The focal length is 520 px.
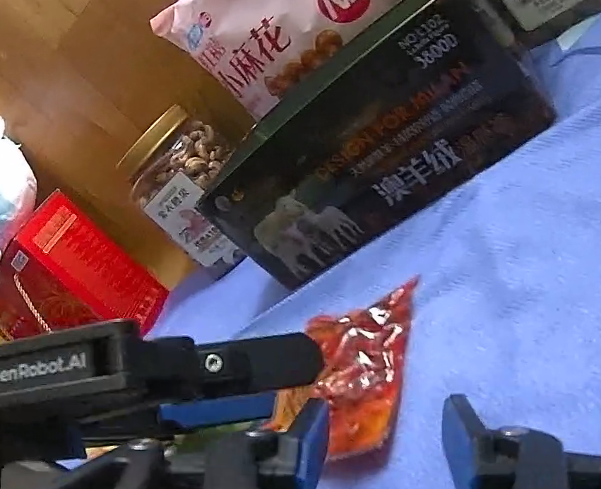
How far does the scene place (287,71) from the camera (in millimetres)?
411

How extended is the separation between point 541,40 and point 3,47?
581mm

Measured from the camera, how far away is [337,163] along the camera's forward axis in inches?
11.17

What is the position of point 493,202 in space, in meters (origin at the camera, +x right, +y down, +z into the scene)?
(0.077, -0.018, 0.203)

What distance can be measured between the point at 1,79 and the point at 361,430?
2.039 feet

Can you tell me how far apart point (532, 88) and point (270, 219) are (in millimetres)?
168

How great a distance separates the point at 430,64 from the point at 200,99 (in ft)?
1.142

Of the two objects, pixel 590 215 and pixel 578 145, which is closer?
pixel 590 215

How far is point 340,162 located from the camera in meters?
0.283

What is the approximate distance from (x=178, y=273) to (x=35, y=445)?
20.10 inches

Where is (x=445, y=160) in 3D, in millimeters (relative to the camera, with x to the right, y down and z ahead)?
(75, -45, 265)

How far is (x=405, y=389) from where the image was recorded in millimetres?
184

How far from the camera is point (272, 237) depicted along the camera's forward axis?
0.326 m

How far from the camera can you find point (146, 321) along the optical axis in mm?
611

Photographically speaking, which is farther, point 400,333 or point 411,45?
point 411,45

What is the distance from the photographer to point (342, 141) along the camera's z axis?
0.275 m

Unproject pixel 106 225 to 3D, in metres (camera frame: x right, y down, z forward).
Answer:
(-0.255, -0.027, 0.661)

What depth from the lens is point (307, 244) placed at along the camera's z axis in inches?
12.73

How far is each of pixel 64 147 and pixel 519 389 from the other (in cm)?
61.0

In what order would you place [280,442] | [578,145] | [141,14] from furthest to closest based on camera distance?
[141,14], [578,145], [280,442]

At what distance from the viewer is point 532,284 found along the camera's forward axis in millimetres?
165

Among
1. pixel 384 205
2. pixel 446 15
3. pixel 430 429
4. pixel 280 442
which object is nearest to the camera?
pixel 280 442

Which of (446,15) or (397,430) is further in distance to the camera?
(446,15)
